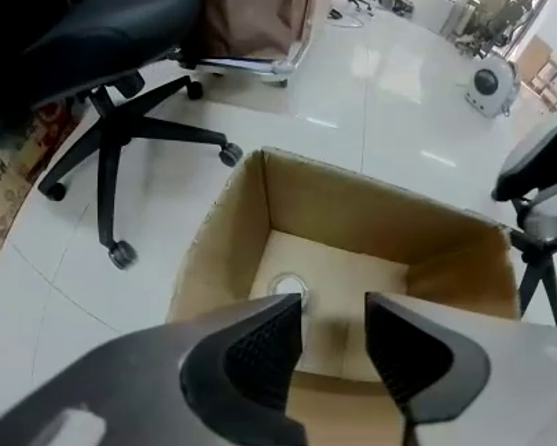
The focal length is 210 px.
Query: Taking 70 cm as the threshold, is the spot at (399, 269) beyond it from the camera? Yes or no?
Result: no
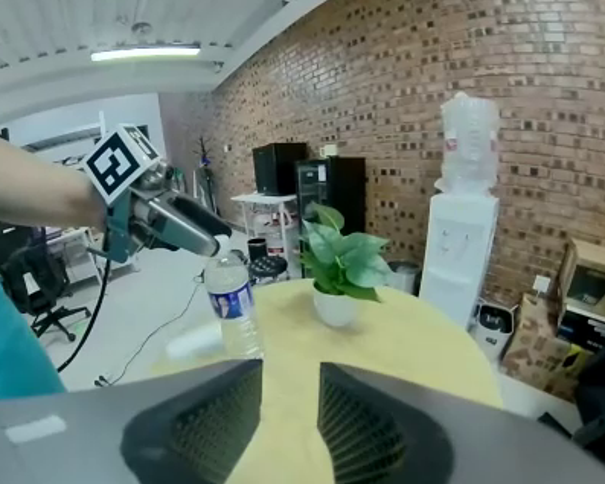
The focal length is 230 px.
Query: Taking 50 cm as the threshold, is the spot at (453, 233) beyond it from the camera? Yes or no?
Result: yes
